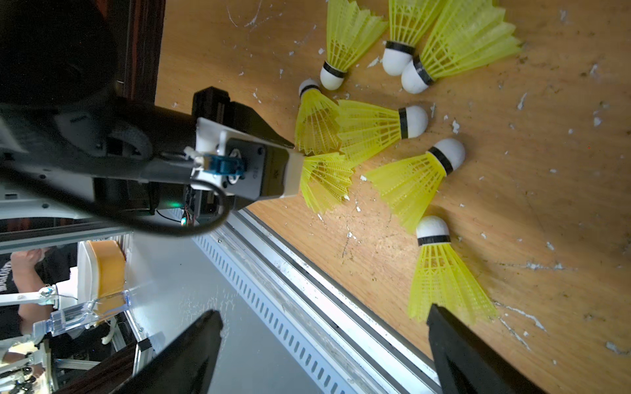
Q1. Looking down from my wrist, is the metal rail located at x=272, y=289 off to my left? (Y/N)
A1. Y.

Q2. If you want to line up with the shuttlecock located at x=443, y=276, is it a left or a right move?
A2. right

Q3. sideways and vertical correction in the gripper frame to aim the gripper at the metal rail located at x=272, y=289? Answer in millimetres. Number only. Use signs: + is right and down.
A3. -67, 173

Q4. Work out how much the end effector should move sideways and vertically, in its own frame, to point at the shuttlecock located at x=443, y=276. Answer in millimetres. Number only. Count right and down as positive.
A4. 102, 47

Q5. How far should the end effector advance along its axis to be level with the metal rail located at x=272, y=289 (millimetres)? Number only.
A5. 170

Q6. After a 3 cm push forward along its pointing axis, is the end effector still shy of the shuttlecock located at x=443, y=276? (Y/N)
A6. Y.

